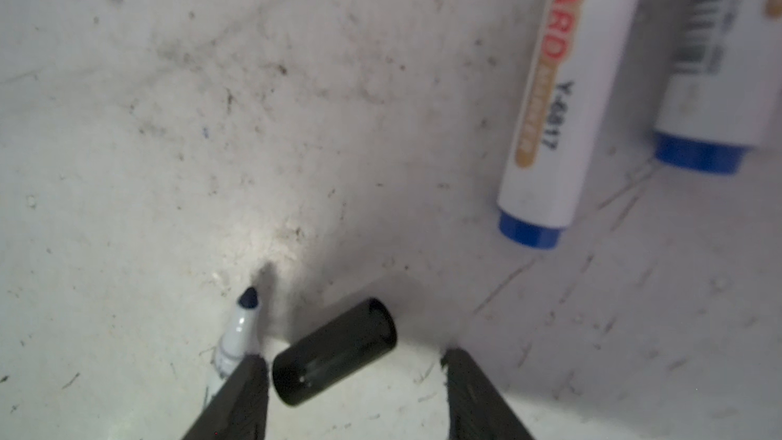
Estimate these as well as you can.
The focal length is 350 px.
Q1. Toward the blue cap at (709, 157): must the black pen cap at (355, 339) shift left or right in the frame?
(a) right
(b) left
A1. a

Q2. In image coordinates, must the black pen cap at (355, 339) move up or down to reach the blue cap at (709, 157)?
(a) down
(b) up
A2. b

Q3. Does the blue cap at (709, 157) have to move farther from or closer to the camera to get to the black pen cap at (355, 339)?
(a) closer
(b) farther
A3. b

